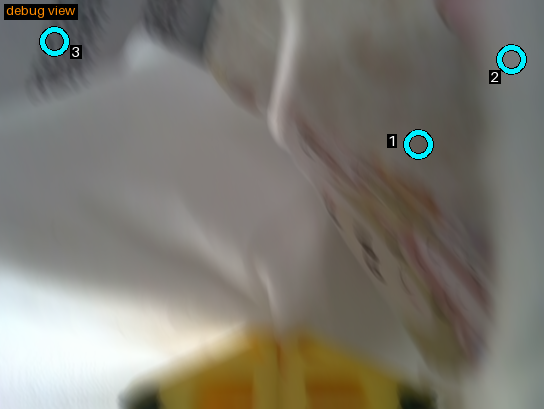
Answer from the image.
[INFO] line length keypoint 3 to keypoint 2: 0.635 m
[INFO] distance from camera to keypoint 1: 0.373 m
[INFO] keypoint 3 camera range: 0.603 m
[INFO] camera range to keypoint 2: 0.284 m
